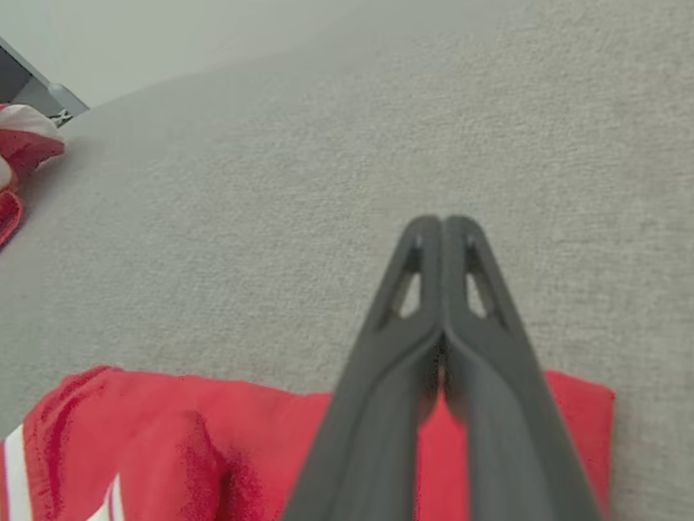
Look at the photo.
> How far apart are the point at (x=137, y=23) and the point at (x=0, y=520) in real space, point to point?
87.5 cm
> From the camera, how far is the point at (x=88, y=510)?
24.0 cm
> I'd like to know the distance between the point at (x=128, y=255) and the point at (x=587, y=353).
26.9 cm
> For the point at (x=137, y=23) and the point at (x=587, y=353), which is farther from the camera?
The point at (x=137, y=23)
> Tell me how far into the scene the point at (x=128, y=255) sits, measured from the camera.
36.9 cm
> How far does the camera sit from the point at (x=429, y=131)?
28.7 cm
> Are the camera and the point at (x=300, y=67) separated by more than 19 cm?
Yep
